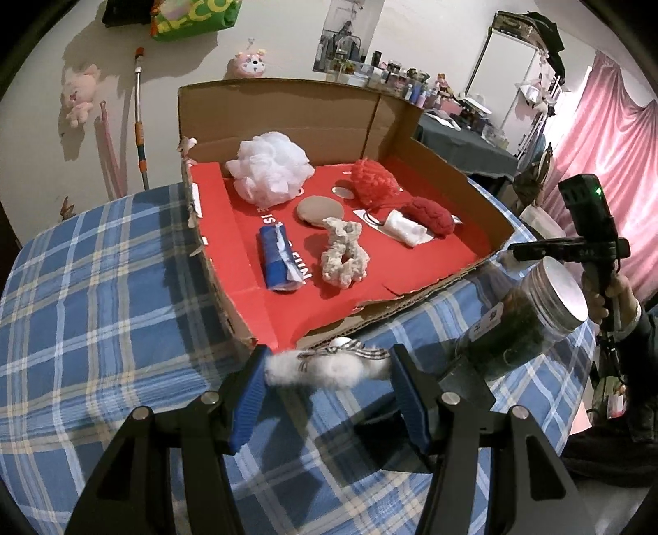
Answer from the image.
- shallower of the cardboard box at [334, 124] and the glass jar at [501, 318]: The glass jar
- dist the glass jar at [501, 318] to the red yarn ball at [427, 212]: 8 inches
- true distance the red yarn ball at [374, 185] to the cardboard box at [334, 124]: 5 inches
